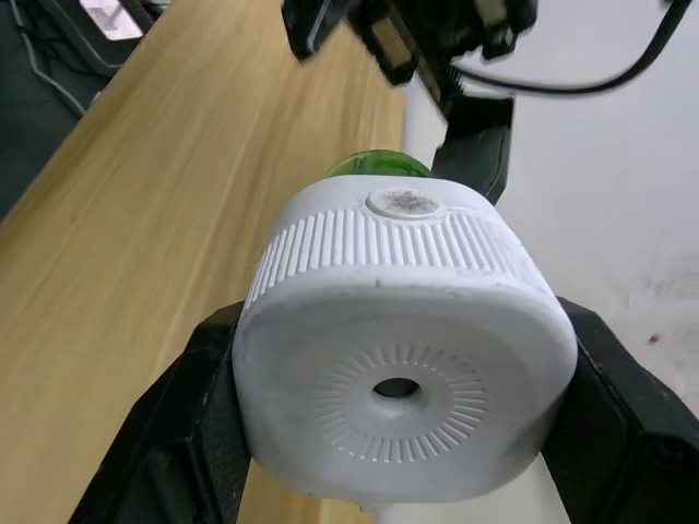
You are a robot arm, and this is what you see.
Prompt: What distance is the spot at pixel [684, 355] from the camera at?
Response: about 0.243m

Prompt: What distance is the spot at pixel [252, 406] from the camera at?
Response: about 0.071m

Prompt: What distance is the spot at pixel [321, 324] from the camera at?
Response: about 0.062m

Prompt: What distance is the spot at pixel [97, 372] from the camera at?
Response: about 0.216m

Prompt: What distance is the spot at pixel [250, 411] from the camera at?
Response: about 0.072m

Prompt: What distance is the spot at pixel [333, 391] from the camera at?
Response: about 0.071m

